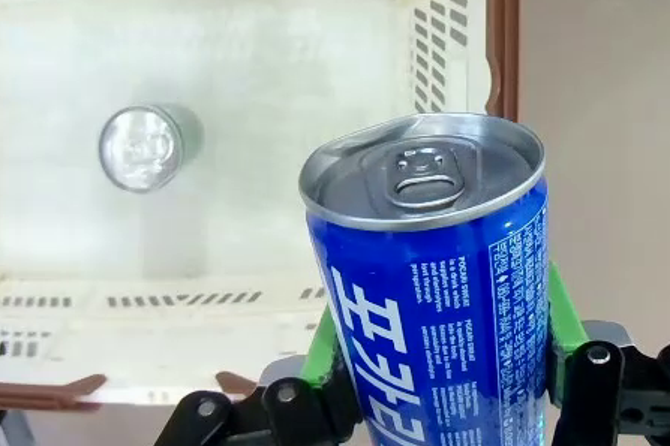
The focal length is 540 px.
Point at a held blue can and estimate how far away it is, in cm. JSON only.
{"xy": [439, 298], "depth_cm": 9.6}
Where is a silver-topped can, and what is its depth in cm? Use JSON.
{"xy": [141, 148], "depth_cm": 28.9}
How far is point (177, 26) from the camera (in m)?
0.404
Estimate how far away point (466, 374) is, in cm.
10.2
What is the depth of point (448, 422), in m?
0.106
